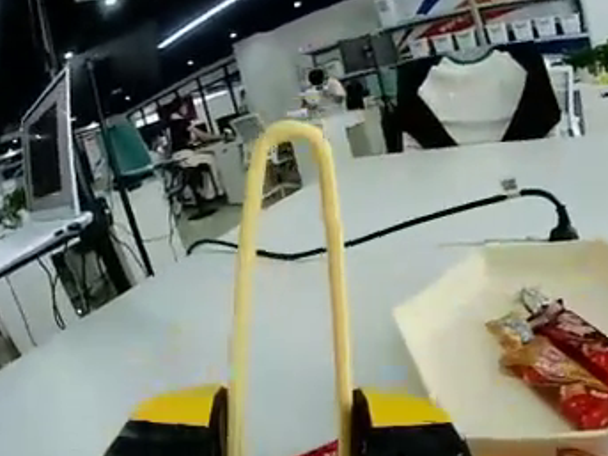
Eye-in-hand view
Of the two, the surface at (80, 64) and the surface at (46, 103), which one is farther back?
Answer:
The surface at (80, 64)
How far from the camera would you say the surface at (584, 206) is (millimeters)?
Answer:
369 millimetres
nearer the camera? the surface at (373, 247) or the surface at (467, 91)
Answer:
The surface at (373, 247)
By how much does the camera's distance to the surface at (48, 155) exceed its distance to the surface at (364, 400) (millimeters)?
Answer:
447 millimetres
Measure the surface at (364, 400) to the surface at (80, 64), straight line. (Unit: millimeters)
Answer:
1941 millimetres
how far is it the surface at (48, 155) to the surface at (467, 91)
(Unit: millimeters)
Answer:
1011 millimetres
